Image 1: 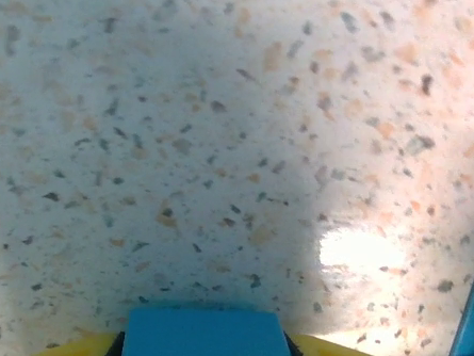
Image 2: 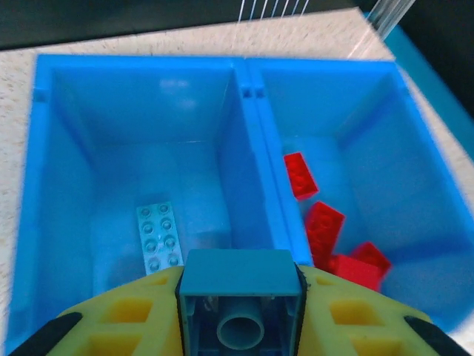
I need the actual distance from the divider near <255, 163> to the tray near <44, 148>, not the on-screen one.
133 millimeters.
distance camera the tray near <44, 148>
174 millimeters.
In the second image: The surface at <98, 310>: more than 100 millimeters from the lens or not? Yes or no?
No.
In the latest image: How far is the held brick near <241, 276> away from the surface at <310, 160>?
278 millimeters.
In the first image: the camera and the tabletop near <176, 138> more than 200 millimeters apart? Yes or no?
No.
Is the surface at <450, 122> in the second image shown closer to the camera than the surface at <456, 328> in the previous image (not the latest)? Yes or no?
No.
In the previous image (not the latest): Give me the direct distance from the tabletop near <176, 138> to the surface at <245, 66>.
18 millimeters.
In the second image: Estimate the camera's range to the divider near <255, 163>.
199 millimeters.
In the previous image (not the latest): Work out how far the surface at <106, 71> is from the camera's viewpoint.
74 millimeters.
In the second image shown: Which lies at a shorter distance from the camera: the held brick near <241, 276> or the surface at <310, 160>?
The held brick near <241, 276>.
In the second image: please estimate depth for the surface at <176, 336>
66 millimeters.
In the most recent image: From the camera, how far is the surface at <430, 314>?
247 millimeters.
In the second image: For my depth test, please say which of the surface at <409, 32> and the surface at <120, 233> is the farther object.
The surface at <409, 32>.
